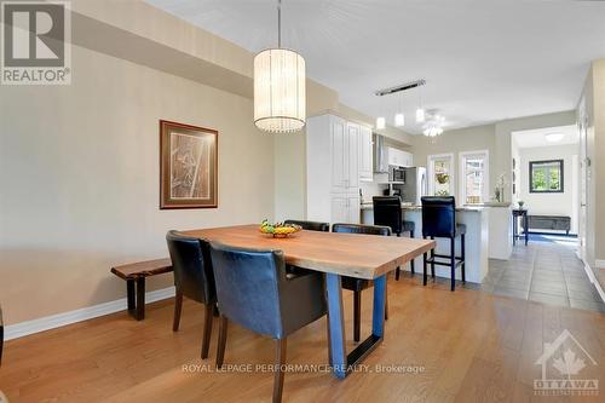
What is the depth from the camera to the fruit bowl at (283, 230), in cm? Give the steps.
Edges: (260, 225), (301, 229)
Real span parallel to the image plane ≈ 31.9 cm
Apparent span = √((301 - 260)² + (229 - 225)²) = 41 px
Focal length ≈ 300 px
Depth = focal length × real span / apparent span = 300 × 31.9 / 41 = 233.4 cm
